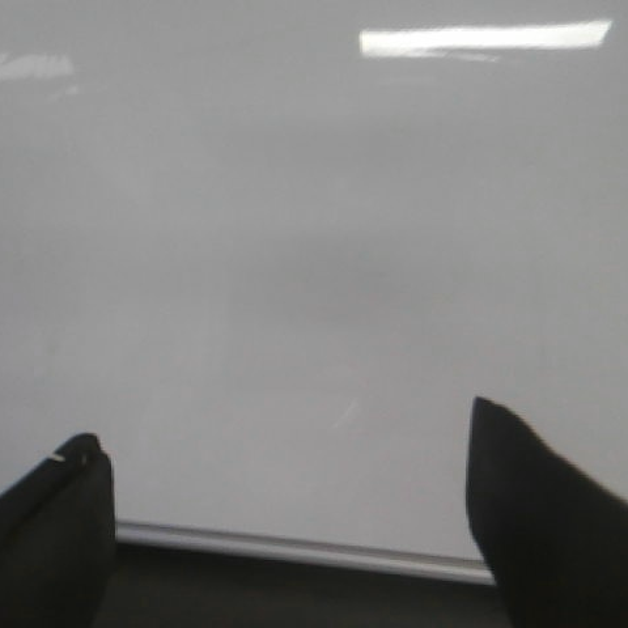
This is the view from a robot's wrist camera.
[request] how far left-right is the whiteboard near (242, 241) relative to the hand
I need it in centimeters.
[reply] Left: 2.8 cm.
[request] How far to go forward till I'm level with the whiteboard (centimeters)?
[reply] 27.8 cm.
